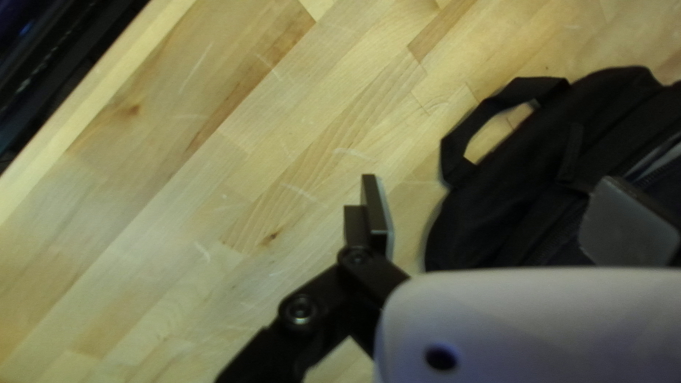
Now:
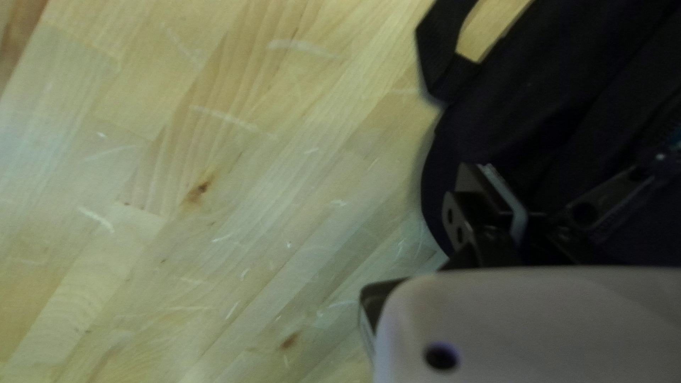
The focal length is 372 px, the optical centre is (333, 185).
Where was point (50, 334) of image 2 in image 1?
[139, 338]
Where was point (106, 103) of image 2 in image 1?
[233, 178]
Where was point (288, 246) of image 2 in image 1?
hidden
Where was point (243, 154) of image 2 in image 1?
[304, 215]
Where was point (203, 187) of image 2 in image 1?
[274, 235]
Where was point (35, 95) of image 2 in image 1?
[196, 170]
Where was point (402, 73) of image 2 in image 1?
[411, 171]
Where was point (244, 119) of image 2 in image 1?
[310, 193]
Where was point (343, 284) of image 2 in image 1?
hidden
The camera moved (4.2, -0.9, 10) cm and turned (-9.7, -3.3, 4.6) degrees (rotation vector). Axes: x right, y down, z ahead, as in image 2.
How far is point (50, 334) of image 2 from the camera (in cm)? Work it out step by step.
Match in image 1: (139, 338)
Lens distortion: small
Corrected for the turn = (139, 338) rotated by (9.7, 3.3, -4.6) degrees = (184, 278)
Disparity in x = 184 - 50 = 134 px
Pixels from centre = 184 - 333 = -149 px
Depth = (focal length * move right - pixels from centre * move ahead) / disparity = (372 * 4.2 - (-149) * 10) / 134 = (1562.4 - (-1490)) / 134 = 3052.4 / 134 = 22.8 cm
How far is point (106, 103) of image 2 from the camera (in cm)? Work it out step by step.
Match in image 1: (233, 178)
Lens distortion: small
Corrected for the turn = (233, 178) rotated by (9.7, 3.3, -4.6) degrees = (252, 122)
Disparity in x = 252 - 106 = 146 px
Pixels from centre = 252 - 333 = -81 px
Depth = (focal length * move right - pixels from centre * move ahead) / disparity = (372 * 4.2 - (-81) * 10) / 146 = (1562.4 - (-810)) / 146 = 2372.4 / 146 = 16.2 cm
